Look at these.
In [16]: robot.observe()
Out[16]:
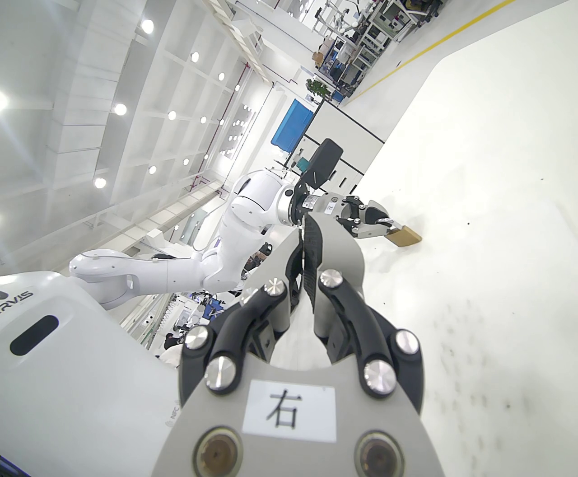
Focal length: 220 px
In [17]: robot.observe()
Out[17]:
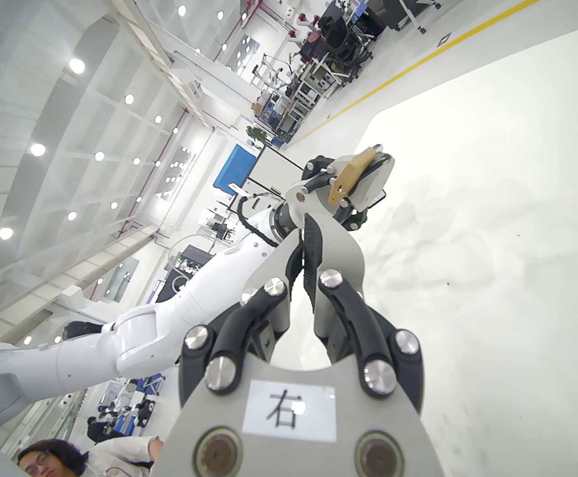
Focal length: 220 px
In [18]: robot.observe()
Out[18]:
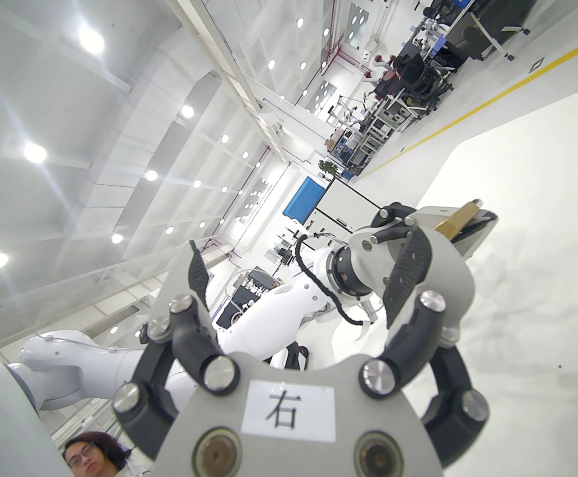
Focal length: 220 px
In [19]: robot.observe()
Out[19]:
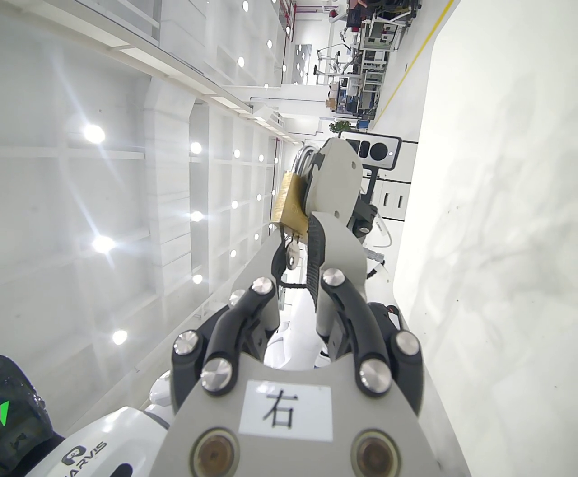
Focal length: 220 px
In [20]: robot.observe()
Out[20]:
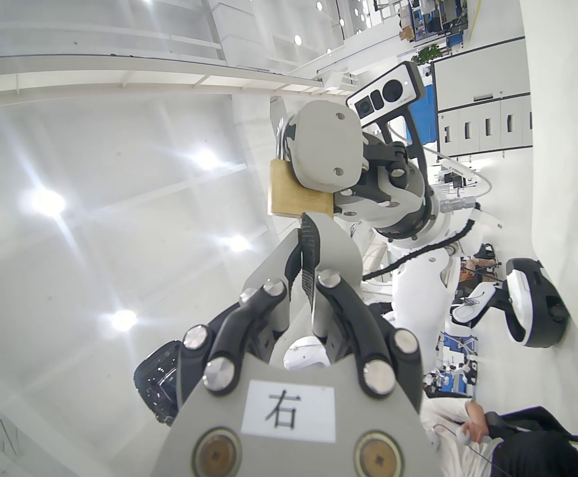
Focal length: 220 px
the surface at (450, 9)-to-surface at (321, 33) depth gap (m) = 1.6
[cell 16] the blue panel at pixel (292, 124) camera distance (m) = 2.0
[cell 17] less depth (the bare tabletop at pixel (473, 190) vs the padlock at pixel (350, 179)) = padlock
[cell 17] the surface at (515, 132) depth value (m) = 0.2
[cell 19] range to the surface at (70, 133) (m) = 2.1
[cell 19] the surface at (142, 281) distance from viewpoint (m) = 3.1
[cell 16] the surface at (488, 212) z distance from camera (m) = 0.2
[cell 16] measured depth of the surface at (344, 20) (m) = 4.5
